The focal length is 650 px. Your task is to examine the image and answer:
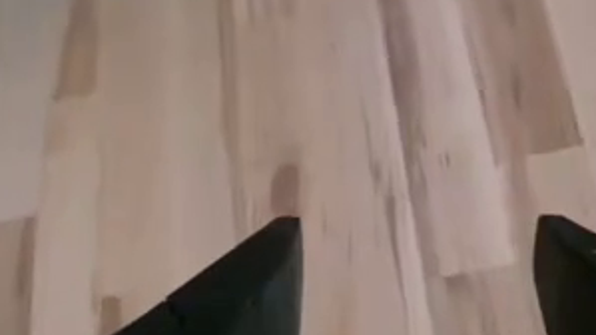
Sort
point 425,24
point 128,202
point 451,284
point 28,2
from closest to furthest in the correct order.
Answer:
point 451,284 → point 425,24 → point 128,202 → point 28,2

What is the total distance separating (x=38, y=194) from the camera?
1.326 feet

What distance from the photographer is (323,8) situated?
373mm

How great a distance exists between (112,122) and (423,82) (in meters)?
0.19

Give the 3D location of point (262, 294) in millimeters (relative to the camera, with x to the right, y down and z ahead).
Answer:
(-4, 15, 79)

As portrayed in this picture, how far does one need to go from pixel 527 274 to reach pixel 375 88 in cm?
12.5

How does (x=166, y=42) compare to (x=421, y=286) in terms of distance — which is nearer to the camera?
(x=421, y=286)

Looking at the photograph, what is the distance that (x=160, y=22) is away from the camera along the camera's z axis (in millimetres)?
413

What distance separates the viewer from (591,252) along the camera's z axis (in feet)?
0.28

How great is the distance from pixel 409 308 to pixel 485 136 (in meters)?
0.09

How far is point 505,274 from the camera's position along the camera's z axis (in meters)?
0.29

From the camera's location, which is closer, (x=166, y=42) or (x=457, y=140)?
(x=457, y=140)

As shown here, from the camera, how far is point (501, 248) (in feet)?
0.98

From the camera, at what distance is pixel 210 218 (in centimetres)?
35.8

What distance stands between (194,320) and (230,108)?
12.17 inches

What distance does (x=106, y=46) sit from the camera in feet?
1.39

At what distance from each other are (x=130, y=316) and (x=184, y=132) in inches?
4.11

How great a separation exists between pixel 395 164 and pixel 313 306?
0.08 metres

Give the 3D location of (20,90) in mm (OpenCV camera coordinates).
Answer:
(-179, -51, 436)

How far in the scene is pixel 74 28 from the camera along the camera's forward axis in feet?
1.43

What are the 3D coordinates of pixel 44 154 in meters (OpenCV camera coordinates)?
(-0.154, -0.009, 0.412)

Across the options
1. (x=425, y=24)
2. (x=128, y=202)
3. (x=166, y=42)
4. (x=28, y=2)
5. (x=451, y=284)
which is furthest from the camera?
(x=28, y=2)

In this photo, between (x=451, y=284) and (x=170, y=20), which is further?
(x=170, y=20)
